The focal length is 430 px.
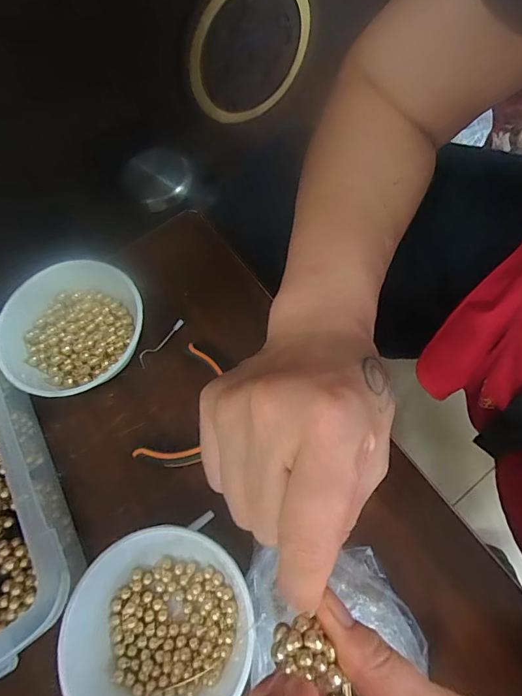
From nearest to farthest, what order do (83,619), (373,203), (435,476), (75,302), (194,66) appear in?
(373,203) → (83,619) → (75,302) → (194,66) → (435,476)

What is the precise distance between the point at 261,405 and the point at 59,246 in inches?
24.85

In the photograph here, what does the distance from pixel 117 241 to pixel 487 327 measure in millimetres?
549

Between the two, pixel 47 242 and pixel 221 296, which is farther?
pixel 47 242

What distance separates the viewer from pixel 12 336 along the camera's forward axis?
359mm

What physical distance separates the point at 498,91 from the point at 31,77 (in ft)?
1.943

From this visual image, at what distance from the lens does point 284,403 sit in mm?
149

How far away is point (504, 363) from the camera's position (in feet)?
1.341

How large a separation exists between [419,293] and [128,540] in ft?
1.014

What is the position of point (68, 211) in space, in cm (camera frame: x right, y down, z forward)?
(-27.9, -19.8, 62.2)

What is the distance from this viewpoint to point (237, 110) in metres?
0.652

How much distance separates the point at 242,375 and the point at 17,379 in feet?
0.770

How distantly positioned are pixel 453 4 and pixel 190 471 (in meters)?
0.337

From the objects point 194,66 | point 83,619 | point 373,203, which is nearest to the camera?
point 373,203

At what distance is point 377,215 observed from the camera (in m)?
0.239

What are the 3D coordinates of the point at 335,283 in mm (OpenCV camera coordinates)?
(38, -33, 212)

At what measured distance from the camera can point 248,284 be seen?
406 mm

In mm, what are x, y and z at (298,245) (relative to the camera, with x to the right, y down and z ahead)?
(21, -59, 240)

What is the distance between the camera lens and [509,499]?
457 millimetres

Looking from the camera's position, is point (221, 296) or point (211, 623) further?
point (221, 296)

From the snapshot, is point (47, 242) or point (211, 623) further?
point (47, 242)

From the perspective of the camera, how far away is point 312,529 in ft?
0.469

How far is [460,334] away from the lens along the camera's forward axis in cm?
38.5
